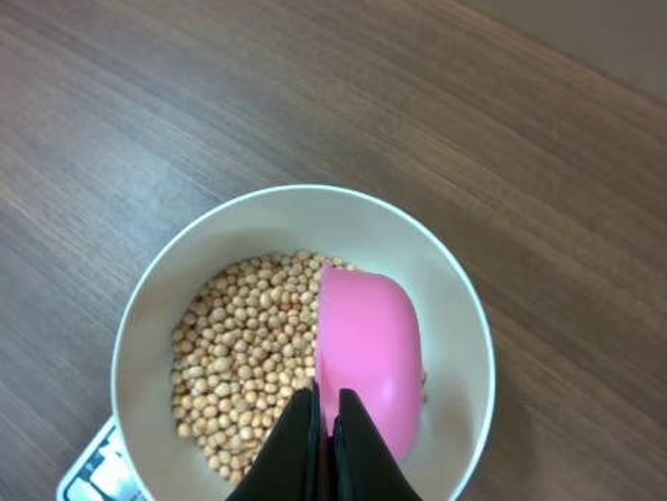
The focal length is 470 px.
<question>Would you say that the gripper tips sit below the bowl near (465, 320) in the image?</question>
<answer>yes</answer>
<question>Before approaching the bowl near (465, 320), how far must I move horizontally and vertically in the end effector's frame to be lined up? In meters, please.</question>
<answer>right: 0.064, then down: 0.055</answer>
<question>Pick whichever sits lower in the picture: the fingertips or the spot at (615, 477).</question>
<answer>the spot at (615, 477)</answer>
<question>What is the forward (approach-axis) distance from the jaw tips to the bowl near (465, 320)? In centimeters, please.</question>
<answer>11.3</answer>
